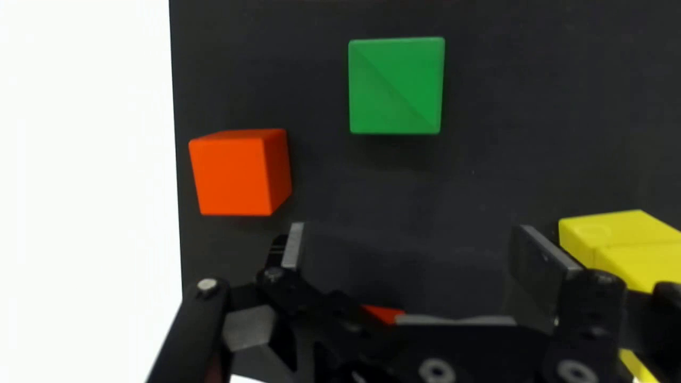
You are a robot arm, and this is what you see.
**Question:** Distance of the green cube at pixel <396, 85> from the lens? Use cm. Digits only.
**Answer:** 19.3

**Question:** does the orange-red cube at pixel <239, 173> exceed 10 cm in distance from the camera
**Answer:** yep

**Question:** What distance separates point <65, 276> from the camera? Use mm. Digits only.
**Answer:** 343

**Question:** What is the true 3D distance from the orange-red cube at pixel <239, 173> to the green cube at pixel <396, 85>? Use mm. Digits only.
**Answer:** 105

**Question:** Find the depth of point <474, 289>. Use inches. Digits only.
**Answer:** 10.8

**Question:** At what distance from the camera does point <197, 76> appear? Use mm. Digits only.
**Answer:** 263

